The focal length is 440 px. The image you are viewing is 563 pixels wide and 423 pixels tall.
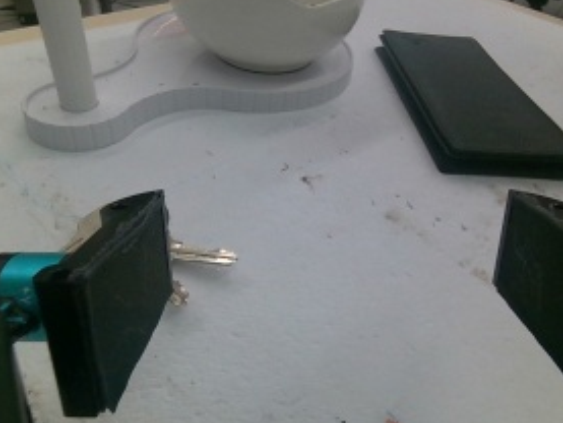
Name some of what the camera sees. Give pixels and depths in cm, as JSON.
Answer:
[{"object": "upright post", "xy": [61, 39], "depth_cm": 22.5}, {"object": "black wallet", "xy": [474, 104], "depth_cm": 29.9}, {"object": "white bowl", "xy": [271, 13], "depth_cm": 25.8}]

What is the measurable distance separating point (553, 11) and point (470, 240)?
11.159 feet

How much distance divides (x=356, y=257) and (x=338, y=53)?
20.8 cm

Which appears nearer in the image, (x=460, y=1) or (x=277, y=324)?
(x=277, y=324)

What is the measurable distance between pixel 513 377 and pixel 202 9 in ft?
0.834

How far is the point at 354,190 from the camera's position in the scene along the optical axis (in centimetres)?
24.4

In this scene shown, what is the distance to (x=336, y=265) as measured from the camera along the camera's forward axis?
0.662 feet

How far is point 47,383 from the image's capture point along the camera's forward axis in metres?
0.142

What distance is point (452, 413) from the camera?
0.155m

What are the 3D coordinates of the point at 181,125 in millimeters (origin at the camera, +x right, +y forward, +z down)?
(-61, 274, -53)

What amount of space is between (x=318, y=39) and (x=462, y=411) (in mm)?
224

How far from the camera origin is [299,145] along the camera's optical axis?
271 millimetres

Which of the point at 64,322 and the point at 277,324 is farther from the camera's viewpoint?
the point at 277,324

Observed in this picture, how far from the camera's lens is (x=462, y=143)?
0.261m

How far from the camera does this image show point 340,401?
0.154m

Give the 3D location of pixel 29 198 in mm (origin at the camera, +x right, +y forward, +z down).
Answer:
(-120, 213, -6)

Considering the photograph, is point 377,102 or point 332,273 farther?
point 377,102

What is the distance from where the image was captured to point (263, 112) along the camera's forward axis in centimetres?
29.5
